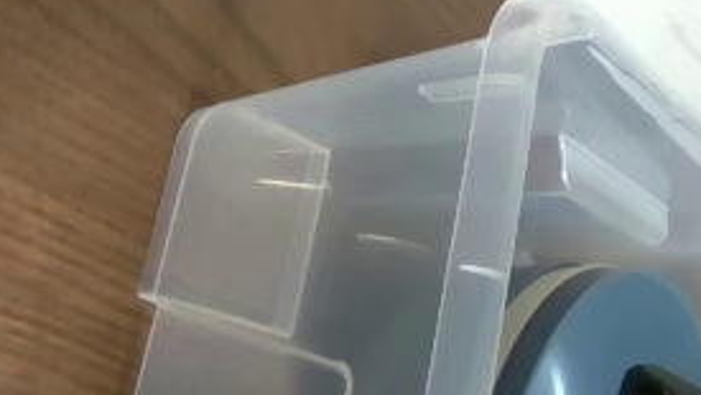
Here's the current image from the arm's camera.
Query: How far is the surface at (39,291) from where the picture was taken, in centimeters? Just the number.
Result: 24.6
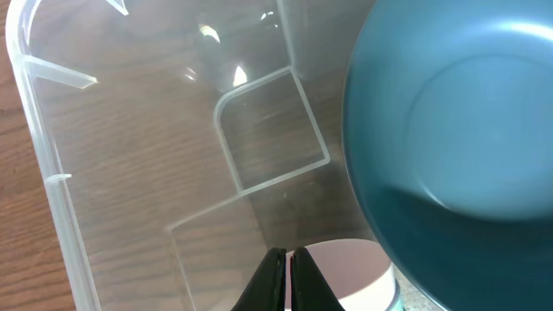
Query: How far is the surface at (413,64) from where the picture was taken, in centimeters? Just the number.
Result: 16.1
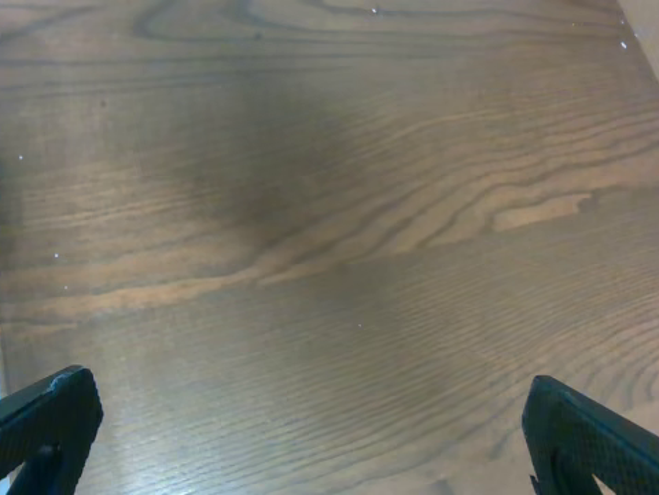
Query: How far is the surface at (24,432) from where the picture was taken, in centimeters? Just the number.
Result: 7.1
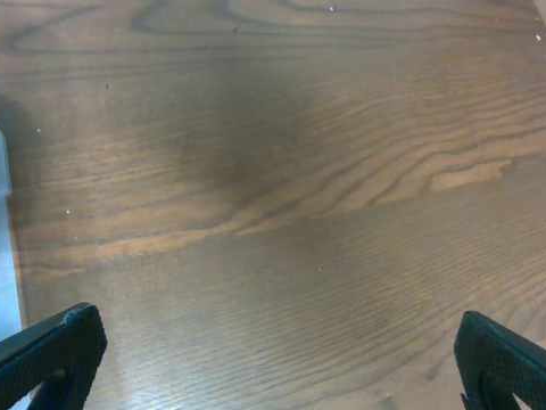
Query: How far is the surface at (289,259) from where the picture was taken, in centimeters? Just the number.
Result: 36.3
